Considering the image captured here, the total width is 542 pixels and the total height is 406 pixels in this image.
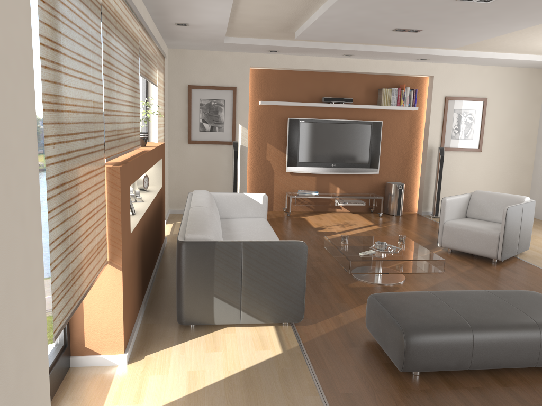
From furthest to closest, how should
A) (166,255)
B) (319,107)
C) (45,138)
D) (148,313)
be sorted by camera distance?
(319,107) > (166,255) > (148,313) > (45,138)

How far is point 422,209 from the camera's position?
26.2 feet

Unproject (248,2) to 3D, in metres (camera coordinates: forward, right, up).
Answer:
(4.47, -0.21, 1.91)

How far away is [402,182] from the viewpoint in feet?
26.7

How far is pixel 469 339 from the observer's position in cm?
274

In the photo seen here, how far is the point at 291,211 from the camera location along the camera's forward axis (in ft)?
26.1

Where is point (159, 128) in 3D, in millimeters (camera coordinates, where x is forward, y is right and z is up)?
(5675, -1347, 899)

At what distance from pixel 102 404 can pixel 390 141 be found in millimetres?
6592

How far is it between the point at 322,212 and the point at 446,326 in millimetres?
5228

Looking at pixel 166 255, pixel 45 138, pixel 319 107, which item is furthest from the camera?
pixel 319 107

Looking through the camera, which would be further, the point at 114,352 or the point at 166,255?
the point at 166,255

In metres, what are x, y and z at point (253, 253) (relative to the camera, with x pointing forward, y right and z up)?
(3.27, -0.12, -0.35)

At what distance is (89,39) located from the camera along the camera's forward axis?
2.26 metres

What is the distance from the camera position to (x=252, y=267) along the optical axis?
3.28 metres

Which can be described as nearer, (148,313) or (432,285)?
(148,313)

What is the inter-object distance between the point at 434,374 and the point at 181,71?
5.71m

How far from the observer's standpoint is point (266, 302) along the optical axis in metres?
3.34

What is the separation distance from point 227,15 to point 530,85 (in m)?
5.74

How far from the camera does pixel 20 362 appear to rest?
150 cm

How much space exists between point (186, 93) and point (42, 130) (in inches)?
194

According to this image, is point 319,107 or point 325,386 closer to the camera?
point 325,386

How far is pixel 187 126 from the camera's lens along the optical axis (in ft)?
23.7

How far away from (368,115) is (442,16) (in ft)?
11.4
